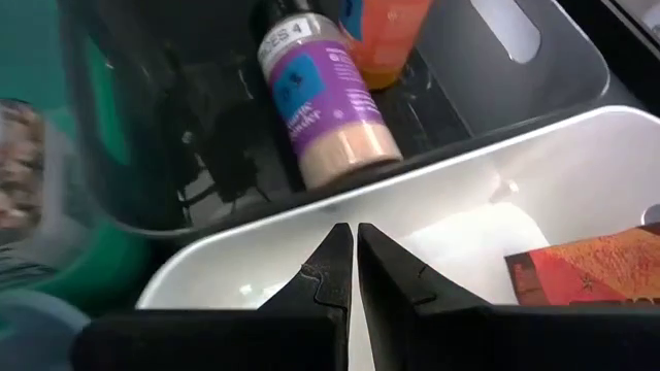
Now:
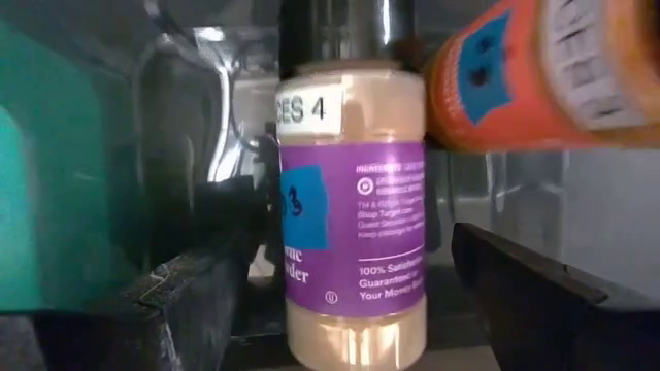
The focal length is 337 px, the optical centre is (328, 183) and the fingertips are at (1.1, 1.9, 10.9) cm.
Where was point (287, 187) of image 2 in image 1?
[286, 76]
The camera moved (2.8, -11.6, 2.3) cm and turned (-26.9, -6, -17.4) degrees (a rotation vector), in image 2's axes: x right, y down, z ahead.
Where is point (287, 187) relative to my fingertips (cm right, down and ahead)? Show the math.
In image 1: (286, 76)
Lens distortion: small
Corrected for the turn = (286, 76) rotated by (26.9, 6, 17.4) degrees = (389, -150)
Disparity in y = -150 - 187 = -337 px
Pixels from centre = -150 - 183 = -333 px
Depth = (focal length · move down - pixels from centre · move ahead) / disparity = (337 · (-11.6) - (-333) · 2.3) / (-337) = (-3909.2 - (-765.9)) / (-337) = -3143.3 / (-337) = 9.3 cm
Right of the camera = (x - centre x) · depth / focal length = (287 - 328) · 9.3 / 337 = -1.1 cm
Down from the camera = (y - centre y) · depth / focal length = (187 - 183) · 9.3 / 337 = 0.1 cm
From the fingertips = (right, down, depth) - fingertips = (-1.1, 0.1, 9.3) - (1.1, 1.9, 10.9) = (-2.2, -1.8, -1.6) cm
Between the fingers? no
